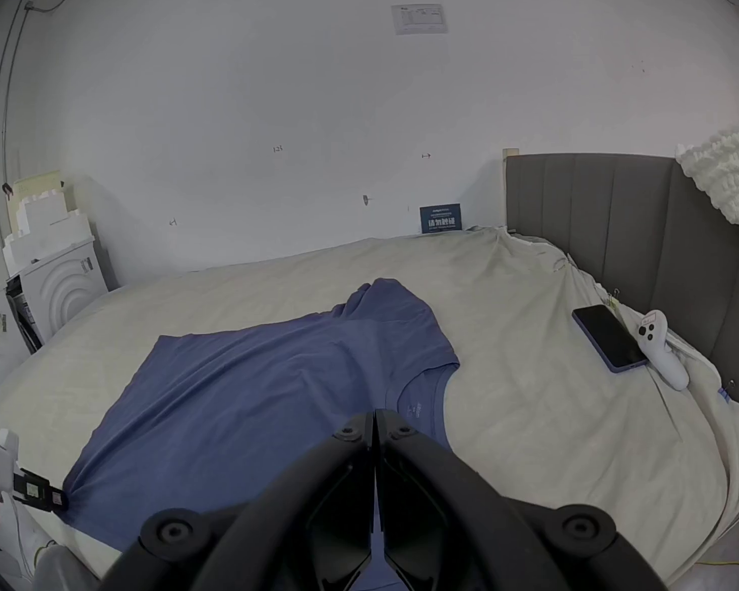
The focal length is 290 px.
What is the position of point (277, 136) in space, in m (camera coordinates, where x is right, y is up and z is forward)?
(-0.391, 0.664, 1.045)

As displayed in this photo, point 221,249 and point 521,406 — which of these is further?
point 221,249

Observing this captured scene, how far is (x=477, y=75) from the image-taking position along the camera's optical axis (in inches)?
35.38

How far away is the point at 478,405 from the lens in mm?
337

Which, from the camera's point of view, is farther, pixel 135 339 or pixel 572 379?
pixel 135 339

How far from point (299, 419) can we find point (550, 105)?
1460 millimetres

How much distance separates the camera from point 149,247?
1.260m

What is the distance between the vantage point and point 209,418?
1.203ft

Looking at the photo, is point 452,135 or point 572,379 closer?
point 572,379

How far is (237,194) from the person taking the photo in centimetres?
114.8

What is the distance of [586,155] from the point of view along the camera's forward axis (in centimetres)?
49.0

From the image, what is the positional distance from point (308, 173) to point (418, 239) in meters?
0.534

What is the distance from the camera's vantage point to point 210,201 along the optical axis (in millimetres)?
1161

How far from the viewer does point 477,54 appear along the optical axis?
0.856 metres

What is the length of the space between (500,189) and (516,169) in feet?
0.758

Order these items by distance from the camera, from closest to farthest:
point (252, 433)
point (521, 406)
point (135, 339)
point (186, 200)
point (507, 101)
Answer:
point (521, 406)
point (252, 433)
point (135, 339)
point (507, 101)
point (186, 200)

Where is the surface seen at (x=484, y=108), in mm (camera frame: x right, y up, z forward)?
(472, 778, 959)

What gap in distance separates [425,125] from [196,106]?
3.409ft

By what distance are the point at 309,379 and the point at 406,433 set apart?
366 mm

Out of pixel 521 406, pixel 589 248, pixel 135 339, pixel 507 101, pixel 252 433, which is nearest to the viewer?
pixel 521 406

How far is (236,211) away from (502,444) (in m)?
1.299

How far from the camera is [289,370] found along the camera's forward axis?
17.75 inches

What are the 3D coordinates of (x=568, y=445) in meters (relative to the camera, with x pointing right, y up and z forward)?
(0.223, -0.172, 0.244)
